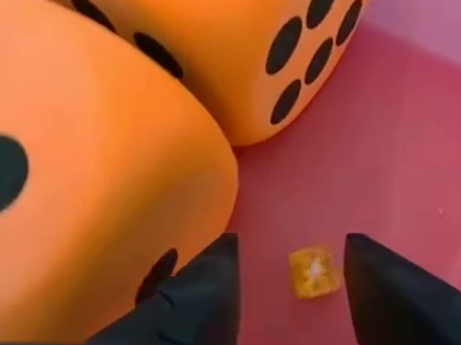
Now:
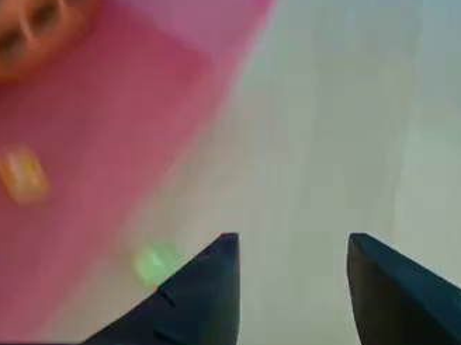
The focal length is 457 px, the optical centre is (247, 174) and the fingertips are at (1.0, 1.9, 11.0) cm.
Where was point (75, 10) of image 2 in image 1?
[339, 50]
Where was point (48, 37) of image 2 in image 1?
[314, 84]
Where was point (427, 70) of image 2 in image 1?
out of view
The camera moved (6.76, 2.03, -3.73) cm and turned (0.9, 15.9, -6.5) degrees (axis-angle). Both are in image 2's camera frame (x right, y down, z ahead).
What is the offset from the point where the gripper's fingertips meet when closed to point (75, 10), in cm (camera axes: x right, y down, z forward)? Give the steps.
Match in image 1: (339, 50)
Lens distortion: small
Corrected for the turn = (339, 50) rotated by (-0.9, -15.9, 6.5) degrees = (224, 64)
Disparity in x = 224 - 75 = 149 px
Pixels from centre = 224 - 247 = -23 px
Depth = (focal length × move right - pixels from centre × move ahead) / disparity = (457 × 6.76 - (-23) × (-3.73)) / 149 = (3089.32 - 85.79) / 149 = 3003.53 / 149 = 20.2 cm
Right of the camera = (x - centre x) × depth / focal length = (75 - 247) × 20.2 / 457 = -7.6 cm
Down from the camera = (y - centre y) × depth / focal length = (10 - 174) × 20.2 / 457 = -7.2 cm
From the fingertips = (right, down, depth) - fingertips = (-7.6, -7.2, 20.2) - (1.0, 1.9, 11.0) = (-8.6, -9.1, 9.2) cm
If I closed now, would that point be between the fingertips? no
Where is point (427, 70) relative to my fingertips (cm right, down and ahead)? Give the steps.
Match in image 1: out of view, so can't triangulate
Estimated depth ≈ 28.4 cm
Right of the camera = (x - centre x) × depth / focal length = (427 - 247) × 28.4 / 457 = 11.2 cm
Down from the camera = (y - centre y) × depth / focal length = (70 - 174) × 28.4 / 457 = -6.5 cm
From the fingertips = (right, down, depth) - fingertips = (11.2, -6.5, 28.4) - (1.0, 1.9, 11.0) = (10.2, -8.4, 17.4) cm
If I closed now, would that point be between the fingertips? no
